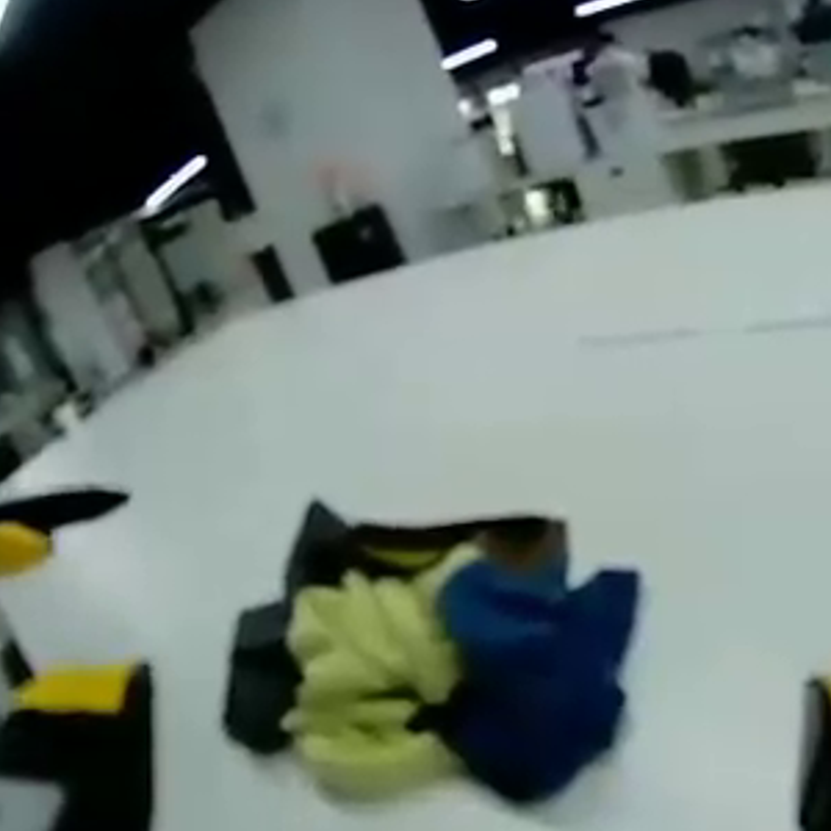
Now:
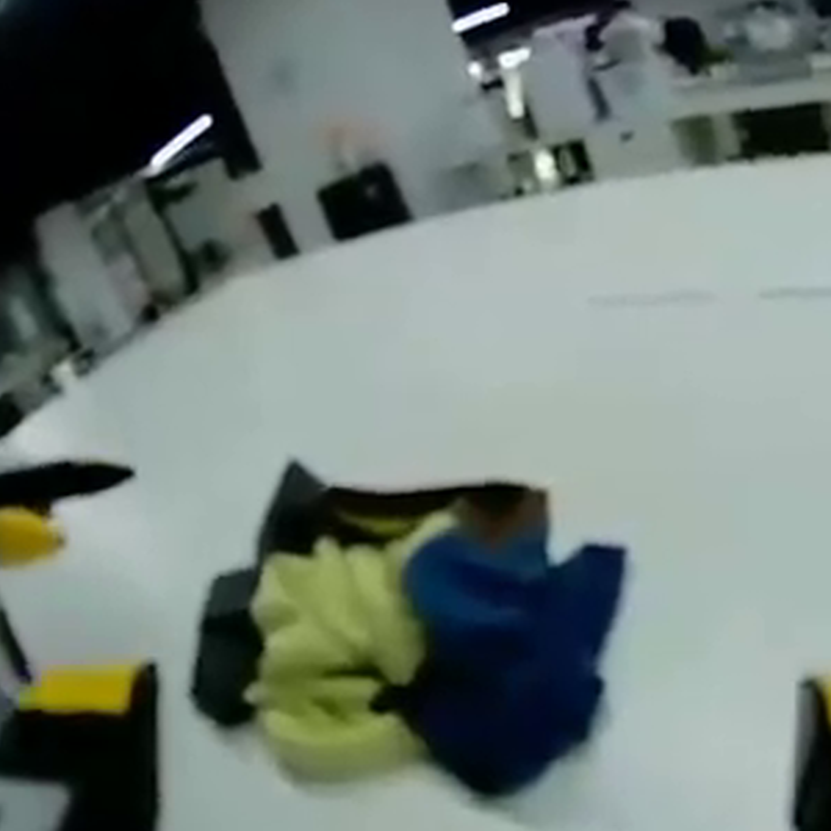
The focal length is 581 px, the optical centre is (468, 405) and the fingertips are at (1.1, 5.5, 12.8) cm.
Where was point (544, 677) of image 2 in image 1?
[569, 691]
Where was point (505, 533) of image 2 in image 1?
[530, 561]
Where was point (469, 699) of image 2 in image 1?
[501, 715]
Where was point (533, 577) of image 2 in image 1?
[557, 601]
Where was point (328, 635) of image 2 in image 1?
[364, 661]
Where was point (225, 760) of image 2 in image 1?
[261, 785]
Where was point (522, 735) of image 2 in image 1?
[551, 745]
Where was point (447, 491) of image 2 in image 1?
[467, 525]
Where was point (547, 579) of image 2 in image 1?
[567, 602]
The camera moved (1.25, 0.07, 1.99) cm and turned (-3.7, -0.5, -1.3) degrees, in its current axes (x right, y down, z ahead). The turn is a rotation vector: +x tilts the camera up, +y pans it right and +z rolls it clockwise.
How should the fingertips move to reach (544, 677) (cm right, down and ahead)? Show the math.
Same point in image 1: (569, 691)
Lens distortion: too large to triangulate
Depth by eye ≈ 19.0 cm
Right of the camera ≈ 2.7 cm
Down from the camera ≈ 9.7 cm
From the fingertips = (right, down, depth) − fingertips = (2.7, 9.7, 19.0) − (1.1, 5.5, 12.8) = (1.6, 4.2, 6.2) cm
If I closed now, would that point be between the fingertips? no
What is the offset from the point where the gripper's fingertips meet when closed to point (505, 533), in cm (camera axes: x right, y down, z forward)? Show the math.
Same point in image 1: (530, 561)
Lens distortion: too large to triangulate
Depth by eye ≈ 24.3 cm
Right of the camera ≈ 1.6 cm
Down from the camera ≈ 5.5 cm
From the fingertips = (right, down, depth) − fingertips = (1.6, 5.5, 24.3) − (1.1, 5.5, 12.8) = (0.5, 0.0, 11.5) cm
If I closed now, would that point be between the fingertips? no
